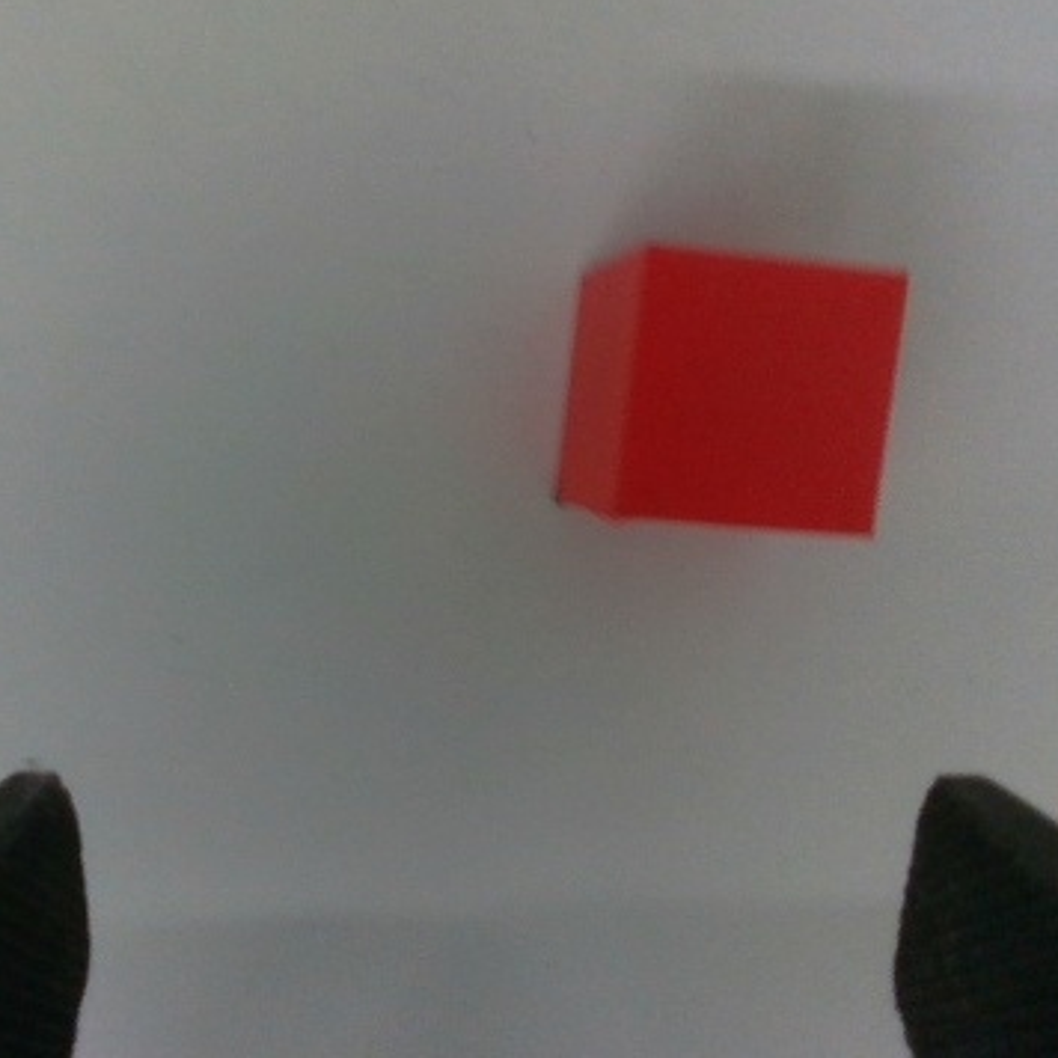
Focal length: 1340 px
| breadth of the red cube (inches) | 2.6 |
